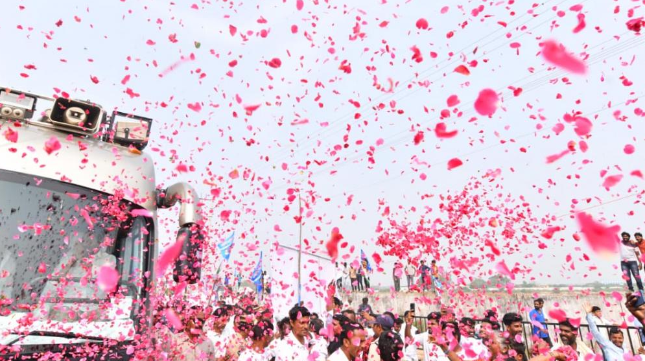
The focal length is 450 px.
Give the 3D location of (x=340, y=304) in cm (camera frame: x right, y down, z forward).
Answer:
(43, 298, 1077)

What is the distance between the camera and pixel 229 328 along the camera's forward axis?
868cm

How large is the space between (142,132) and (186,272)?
1.63 meters

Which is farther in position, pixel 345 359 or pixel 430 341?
pixel 430 341

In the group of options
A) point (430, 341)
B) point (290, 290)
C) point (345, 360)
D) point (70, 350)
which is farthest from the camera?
point (290, 290)

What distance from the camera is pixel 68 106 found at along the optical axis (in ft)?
14.4

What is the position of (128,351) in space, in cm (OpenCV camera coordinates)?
(-161, 142, 373)

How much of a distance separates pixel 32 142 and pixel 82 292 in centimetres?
140

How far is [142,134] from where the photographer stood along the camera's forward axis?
16.1 ft

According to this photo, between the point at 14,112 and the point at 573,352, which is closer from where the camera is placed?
the point at 14,112

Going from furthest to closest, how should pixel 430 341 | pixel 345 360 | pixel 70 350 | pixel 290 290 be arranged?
pixel 290 290 → pixel 430 341 → pixel 345 360 → pixel 70 350

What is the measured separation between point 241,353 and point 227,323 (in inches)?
133

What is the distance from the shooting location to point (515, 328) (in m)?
6.28

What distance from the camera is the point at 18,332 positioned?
3220 mm

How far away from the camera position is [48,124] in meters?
4.27

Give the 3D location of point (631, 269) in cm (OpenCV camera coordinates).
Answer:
(630, 181, 919)

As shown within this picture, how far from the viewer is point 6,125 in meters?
4.03

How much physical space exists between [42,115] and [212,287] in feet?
37.0

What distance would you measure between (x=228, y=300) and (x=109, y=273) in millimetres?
15144

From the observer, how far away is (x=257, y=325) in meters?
5.81

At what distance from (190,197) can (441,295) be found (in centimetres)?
1125

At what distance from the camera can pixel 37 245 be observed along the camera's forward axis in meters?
3.65
